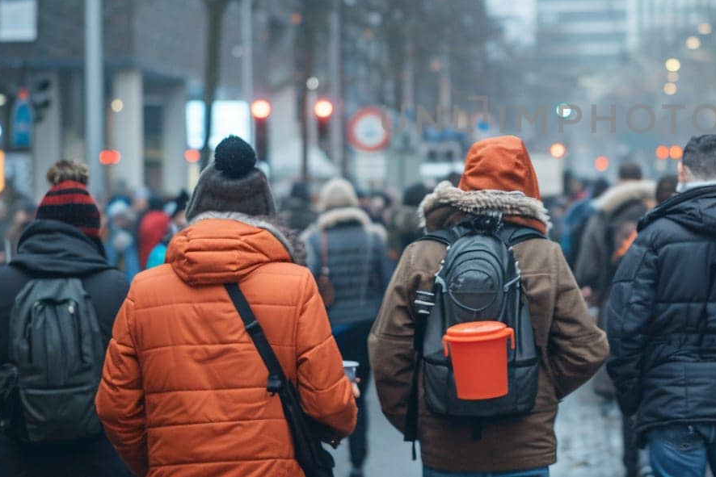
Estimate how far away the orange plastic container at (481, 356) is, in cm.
546.1
